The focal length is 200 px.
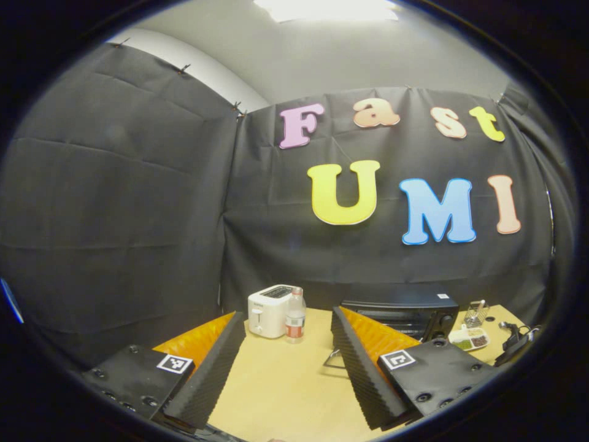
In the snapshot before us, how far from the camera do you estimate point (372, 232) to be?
81.1cm

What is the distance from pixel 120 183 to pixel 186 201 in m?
0.362

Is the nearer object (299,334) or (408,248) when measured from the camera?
(299,334)

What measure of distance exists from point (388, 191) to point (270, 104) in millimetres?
2751

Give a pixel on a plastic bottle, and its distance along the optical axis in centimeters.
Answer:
(294, 315), 54.1 centimeters

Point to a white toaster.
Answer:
(269,310)

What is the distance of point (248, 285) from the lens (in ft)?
3.289

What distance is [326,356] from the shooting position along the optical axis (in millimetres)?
451

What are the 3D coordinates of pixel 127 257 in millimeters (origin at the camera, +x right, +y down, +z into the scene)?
(-666, 164, 561)

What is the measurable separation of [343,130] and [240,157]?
665mm

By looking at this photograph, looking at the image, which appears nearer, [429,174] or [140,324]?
[140,324]

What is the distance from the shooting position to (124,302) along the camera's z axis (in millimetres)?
496

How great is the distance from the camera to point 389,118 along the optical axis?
2.705 ft

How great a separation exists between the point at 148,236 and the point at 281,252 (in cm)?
63.5

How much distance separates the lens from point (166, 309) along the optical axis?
0.662 m

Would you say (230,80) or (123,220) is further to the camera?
(230,80)

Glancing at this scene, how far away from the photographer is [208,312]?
2.817 feet

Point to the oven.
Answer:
(407, 314)

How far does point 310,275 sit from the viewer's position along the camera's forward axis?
0.889 m

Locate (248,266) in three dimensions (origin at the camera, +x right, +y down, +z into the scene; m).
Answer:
(-0.246, 0.278, 1.015)
